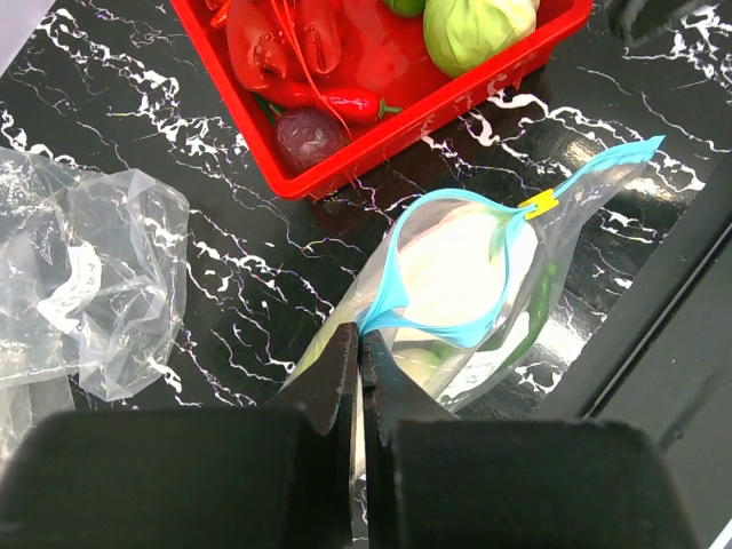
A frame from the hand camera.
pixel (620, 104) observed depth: 40.0 cm
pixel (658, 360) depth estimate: 37.0 cm
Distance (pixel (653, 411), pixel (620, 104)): 27.0 cm
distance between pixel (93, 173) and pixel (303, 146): 27.4 cm
